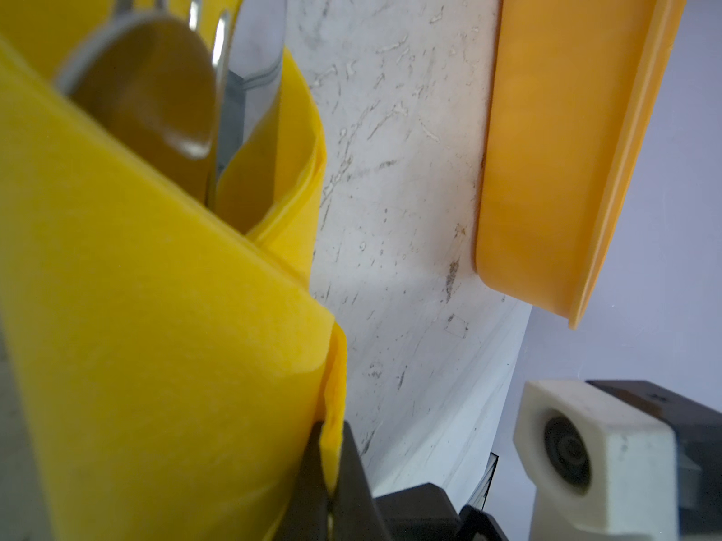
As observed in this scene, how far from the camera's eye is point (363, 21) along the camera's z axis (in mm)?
96

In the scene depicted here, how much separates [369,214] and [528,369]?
0.550 m

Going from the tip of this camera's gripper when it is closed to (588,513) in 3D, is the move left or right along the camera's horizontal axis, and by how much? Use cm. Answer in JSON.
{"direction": "right", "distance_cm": 7.0}

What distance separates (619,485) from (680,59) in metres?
0.609

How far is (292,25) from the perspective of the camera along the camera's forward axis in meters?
0.077

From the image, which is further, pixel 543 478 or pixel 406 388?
pixel 406 388

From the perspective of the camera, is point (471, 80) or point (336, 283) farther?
point (471, 80)

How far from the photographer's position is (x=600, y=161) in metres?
0.152

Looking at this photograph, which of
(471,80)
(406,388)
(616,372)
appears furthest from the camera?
(616,372)

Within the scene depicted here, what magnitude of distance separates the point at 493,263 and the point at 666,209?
0.421 meters

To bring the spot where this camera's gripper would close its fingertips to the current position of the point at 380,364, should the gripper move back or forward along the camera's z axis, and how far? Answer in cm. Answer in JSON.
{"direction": "forward", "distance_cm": 6.6}

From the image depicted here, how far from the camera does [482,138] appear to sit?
0.619 feet

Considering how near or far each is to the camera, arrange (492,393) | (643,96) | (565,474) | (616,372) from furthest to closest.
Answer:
(616,372), (492,393), (643,96), (565,474)

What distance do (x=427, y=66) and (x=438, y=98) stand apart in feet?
0.053

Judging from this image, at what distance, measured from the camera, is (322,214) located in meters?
0.102

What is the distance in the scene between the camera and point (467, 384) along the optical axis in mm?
307

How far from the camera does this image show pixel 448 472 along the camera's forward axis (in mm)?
333

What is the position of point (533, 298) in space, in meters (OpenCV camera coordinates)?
(0.109, 0.017, 0.208)

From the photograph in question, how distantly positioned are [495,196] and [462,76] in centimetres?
7.1

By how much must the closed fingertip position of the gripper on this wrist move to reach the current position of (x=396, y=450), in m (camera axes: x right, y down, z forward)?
(0.032, 0.062, 0.112)

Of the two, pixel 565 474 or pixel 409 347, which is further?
pixel 409 347

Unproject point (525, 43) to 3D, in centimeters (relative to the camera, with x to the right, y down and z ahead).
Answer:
(8.0, -10.5, 15.8)

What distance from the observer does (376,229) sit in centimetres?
12.9

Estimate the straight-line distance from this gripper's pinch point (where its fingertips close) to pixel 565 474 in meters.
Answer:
0.072

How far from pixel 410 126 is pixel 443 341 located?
0.145 metres

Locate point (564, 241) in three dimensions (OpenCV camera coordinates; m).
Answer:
(0.108, -0.015, 0.174)

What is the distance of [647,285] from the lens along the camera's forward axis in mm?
475
